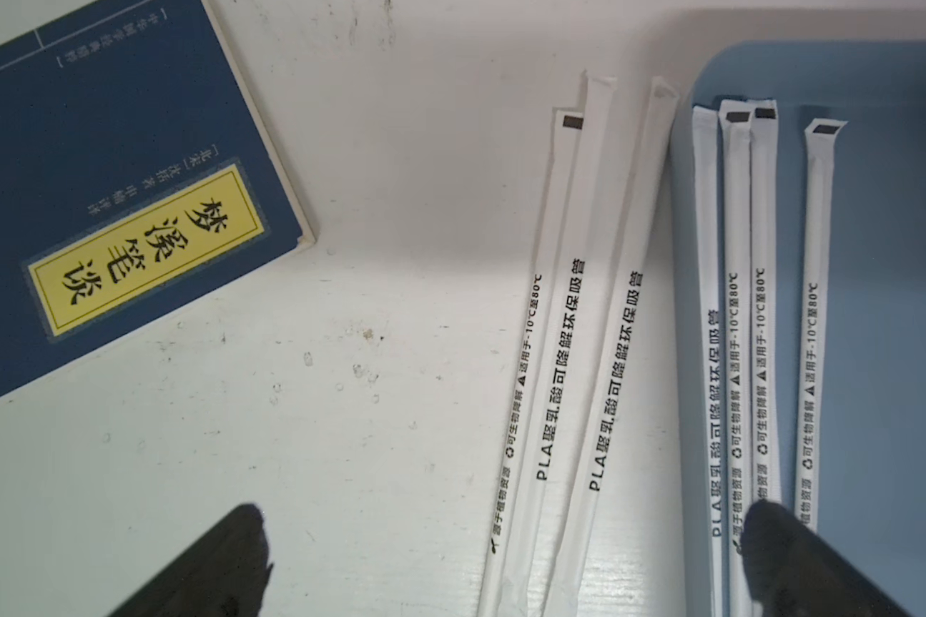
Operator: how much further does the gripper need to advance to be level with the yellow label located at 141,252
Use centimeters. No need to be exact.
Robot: 12 centimeters in the pointing direction.
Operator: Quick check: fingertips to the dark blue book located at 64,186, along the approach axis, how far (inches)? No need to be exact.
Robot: 5 inches.
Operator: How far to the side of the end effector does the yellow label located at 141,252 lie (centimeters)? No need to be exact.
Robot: Around 15 centimeters left.
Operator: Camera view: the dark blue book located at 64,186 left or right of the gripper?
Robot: Left, no doubt.
